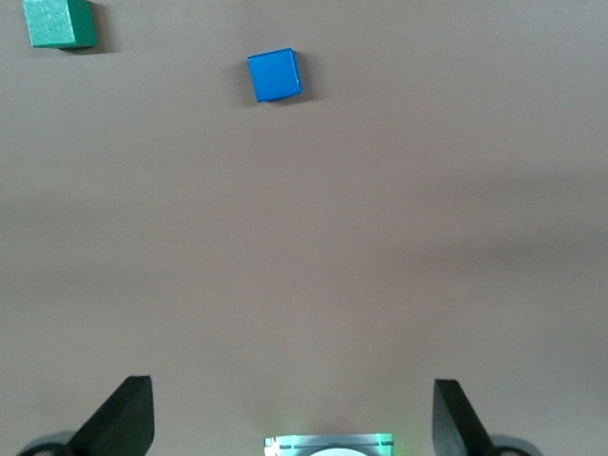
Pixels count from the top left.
The lateral and vertical move bringing the gripper in line with the blue block at pixel (273, 68) is 1.9 inches to the left and 7.1 inches up.
To be level with the blue block at pixel (273, 68), the gripper must still advance 15.0 inches.
